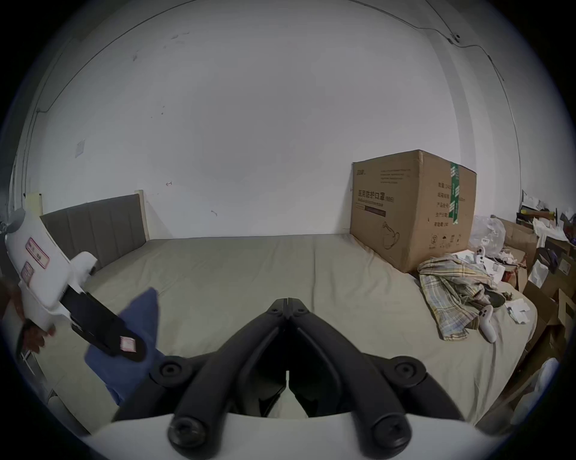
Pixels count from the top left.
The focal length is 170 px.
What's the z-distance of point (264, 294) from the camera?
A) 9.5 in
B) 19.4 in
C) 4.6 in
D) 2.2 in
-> B
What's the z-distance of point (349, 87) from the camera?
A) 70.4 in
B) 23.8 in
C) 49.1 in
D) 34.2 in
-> D
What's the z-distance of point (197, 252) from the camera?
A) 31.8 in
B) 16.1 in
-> A
